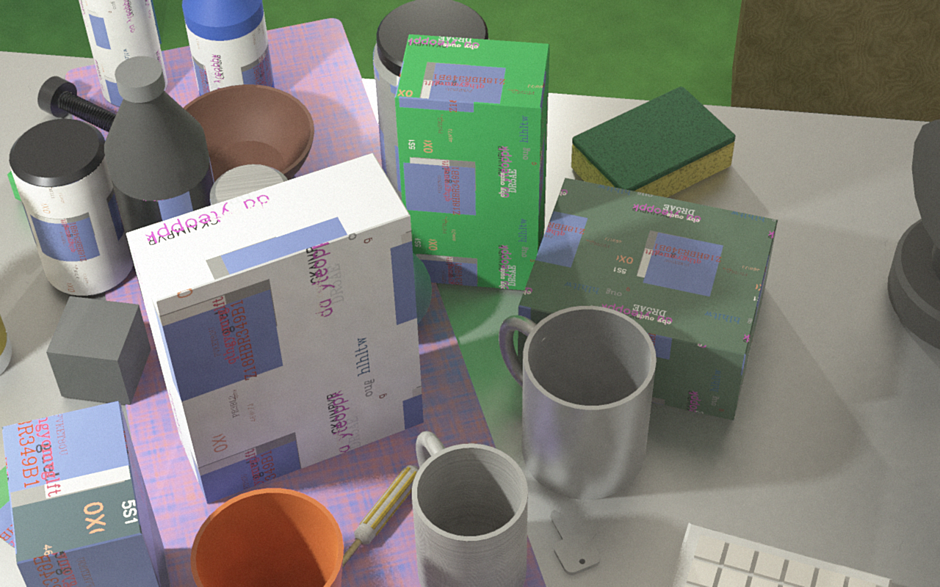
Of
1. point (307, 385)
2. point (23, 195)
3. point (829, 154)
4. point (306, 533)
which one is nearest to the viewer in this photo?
point (306, 533)

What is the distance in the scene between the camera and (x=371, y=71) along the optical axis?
2.712 m

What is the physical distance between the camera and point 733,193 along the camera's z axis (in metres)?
1.239

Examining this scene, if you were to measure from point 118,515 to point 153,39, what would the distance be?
1.707ft

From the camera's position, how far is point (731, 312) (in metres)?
1.068

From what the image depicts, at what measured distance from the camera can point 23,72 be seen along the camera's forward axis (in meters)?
1.343

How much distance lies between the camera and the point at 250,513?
0.938 meters

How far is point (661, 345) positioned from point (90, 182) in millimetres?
401

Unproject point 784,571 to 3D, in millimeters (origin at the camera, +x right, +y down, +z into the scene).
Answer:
(196, 174, 1007)

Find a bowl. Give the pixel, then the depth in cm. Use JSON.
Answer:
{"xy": [254, 128], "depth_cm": 127.6}

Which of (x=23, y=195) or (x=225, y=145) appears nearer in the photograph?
(x=23, y=195)

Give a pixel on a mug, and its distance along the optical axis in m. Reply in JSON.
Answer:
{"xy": [584, 375], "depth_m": 1.090}

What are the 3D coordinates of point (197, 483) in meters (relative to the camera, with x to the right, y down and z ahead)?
(-0.181, 0.126, 1.071)

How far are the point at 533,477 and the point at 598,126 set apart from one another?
30.8 centimetres

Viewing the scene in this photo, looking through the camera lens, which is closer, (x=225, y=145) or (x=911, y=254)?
(x=911, y=254)

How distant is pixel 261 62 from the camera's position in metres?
1.270

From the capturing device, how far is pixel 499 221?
3.684ft

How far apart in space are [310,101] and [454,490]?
1.402 feet

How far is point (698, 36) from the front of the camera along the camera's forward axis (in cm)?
275.7
